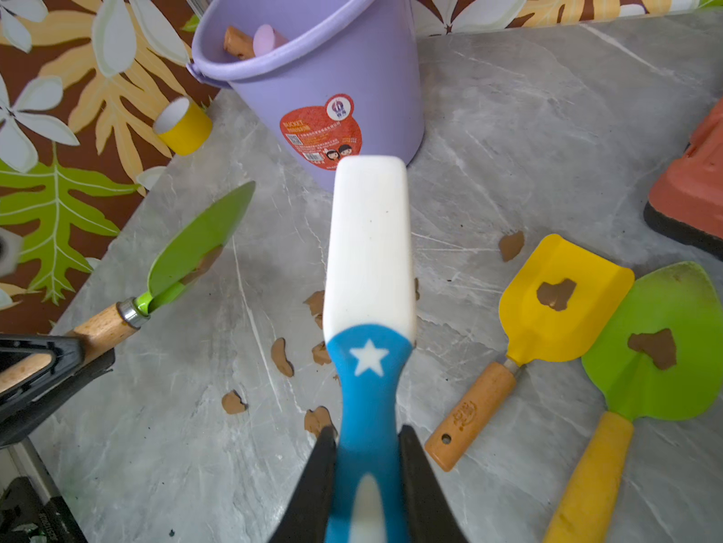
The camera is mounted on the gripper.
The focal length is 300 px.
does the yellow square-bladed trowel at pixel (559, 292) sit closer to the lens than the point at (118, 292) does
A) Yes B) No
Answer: A)
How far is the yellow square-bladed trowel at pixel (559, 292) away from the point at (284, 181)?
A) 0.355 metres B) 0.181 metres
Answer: A)
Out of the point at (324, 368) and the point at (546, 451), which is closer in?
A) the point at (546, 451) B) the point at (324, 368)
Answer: A)
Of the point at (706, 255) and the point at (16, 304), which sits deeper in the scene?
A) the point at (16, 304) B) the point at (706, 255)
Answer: A)
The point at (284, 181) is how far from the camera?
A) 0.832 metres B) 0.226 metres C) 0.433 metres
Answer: C)
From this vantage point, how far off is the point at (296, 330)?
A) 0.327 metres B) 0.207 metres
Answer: A)
